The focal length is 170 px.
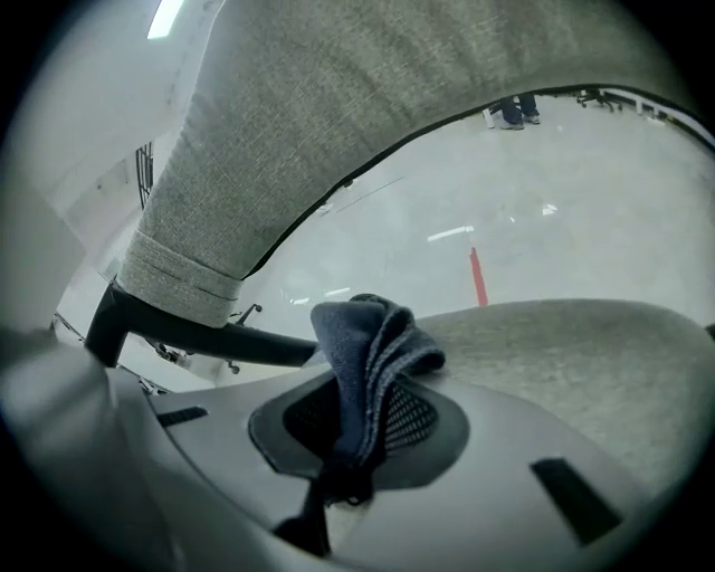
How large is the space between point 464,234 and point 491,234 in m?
0.121

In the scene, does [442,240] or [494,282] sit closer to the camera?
[494,282]

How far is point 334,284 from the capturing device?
3.434ft

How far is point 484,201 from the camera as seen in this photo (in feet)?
2.363

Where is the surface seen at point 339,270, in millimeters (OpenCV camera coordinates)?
(-162, -62, 1106)

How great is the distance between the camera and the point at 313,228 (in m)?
1.986

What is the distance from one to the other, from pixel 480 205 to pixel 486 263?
39.2 centimetres

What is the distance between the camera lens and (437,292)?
2.030ft

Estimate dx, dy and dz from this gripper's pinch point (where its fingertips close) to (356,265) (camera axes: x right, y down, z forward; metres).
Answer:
(-0.033, -0.145, 0.924)

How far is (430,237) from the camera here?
808 mm

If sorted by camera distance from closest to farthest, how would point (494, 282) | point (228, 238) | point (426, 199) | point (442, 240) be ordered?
point (228, 238) → point (494, 282) → point (442, 240) → point (426, 199)

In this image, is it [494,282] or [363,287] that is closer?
[494,282]

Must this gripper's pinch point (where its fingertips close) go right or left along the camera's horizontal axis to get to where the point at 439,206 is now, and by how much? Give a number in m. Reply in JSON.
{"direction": "right", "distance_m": 0.464}

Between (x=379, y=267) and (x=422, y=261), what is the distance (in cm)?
24.2

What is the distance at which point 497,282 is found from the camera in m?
0.495

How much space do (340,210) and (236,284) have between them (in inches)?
73.90

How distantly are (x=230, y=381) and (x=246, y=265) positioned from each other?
63.23 inches

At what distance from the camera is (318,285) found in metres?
1.139

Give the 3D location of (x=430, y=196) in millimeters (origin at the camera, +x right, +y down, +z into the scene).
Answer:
(454, -568, 1018)

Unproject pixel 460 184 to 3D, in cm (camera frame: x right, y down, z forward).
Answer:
(62.7, -61.4, 90.4)

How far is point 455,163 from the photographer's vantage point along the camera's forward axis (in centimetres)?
107.6

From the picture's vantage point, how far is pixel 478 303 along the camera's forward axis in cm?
49.9

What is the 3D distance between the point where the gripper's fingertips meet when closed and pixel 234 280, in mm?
127

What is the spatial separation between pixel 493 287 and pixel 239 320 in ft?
5.957

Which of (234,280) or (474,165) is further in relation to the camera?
(474,165)

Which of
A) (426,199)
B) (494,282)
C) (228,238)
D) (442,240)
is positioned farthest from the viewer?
(426,199)
